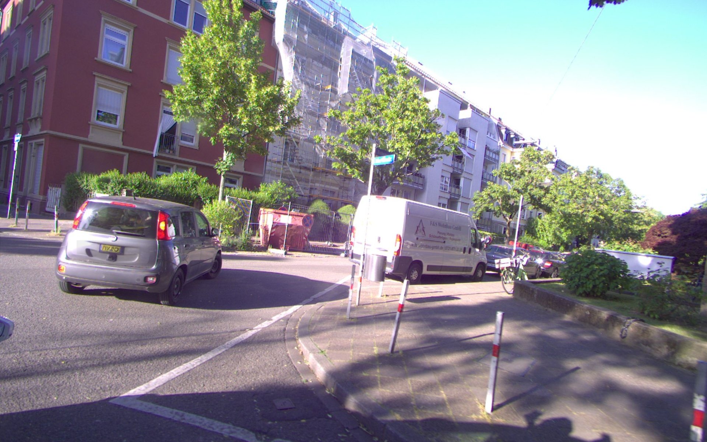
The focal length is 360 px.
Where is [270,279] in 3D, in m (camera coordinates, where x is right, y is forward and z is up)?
(-2.10, 8.98, -1.16)

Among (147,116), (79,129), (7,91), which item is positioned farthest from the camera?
(7,91)

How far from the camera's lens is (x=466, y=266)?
12916 millimetres

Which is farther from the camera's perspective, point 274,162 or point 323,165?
point 323,165

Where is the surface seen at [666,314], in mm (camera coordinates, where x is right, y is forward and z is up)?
(6288, 7344, -1619)

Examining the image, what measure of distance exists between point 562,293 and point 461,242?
12.0 ft

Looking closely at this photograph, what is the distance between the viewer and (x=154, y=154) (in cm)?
2096

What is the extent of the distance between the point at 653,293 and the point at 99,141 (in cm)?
2367

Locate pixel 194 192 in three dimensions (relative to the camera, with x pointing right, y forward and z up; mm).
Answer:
(-8342, 18885, 1936)

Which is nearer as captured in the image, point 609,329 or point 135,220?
point 135,220

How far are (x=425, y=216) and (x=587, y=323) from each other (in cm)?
506

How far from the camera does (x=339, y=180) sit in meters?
30.2

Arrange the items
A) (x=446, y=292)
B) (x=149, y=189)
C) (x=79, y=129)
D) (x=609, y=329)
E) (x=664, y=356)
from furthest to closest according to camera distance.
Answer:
(x=79, y=129) → (x=149, y=189) → (x=446, y=292) → (x=609, y=329) → (x=664, y=356)

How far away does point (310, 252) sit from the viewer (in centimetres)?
1746

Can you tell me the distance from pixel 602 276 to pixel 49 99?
2464 centimetres

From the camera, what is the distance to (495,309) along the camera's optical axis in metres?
8.01

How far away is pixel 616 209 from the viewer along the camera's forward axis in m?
53.3

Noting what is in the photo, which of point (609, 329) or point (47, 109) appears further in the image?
point (47, 109)

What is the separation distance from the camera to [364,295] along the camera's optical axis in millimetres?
8234

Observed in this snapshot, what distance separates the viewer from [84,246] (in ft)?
16.1

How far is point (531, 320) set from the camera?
7304 millimetres

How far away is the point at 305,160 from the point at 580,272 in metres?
20.1

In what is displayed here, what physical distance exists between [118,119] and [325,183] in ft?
46.2
